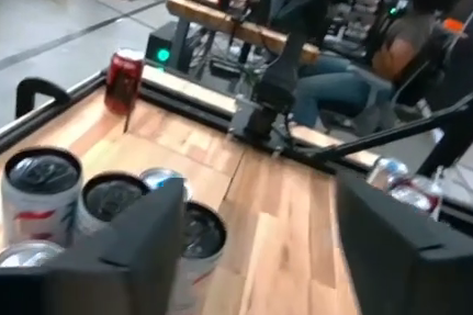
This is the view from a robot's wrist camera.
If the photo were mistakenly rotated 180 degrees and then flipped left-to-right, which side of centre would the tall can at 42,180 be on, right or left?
left
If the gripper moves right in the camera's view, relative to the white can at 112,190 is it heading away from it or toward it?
away from it
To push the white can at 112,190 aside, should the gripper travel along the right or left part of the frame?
left
